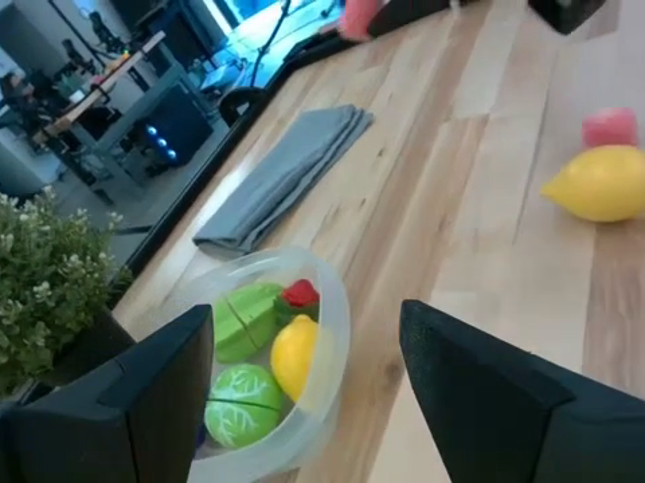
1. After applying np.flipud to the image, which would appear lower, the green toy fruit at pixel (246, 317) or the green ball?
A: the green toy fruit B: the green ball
A
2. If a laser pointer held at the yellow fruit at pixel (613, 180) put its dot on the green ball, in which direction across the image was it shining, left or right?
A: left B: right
A
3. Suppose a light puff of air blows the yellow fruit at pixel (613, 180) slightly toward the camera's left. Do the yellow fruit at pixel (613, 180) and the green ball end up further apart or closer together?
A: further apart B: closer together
B
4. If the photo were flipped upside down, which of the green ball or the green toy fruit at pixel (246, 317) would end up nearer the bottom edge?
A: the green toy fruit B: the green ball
A
